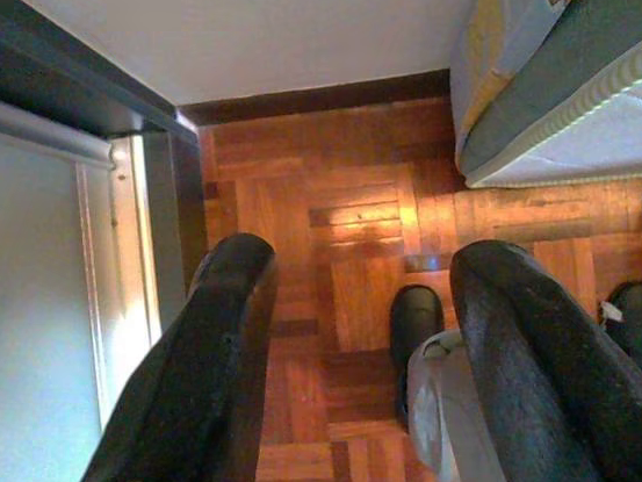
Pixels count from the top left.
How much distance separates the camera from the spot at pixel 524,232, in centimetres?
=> around 63.8 centimeters
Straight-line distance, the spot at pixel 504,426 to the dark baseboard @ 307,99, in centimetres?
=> around 60.4 centimeters
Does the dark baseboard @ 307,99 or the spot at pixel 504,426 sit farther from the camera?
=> the dark baseboard @ 307,99
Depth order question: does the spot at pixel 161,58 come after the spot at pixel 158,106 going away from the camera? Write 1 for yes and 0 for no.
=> 0
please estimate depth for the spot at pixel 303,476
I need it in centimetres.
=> around 67.3 centimeters
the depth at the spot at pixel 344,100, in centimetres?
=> around 64.5 centimeters
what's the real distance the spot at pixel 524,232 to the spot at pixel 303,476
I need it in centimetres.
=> around 45.9 centimeters
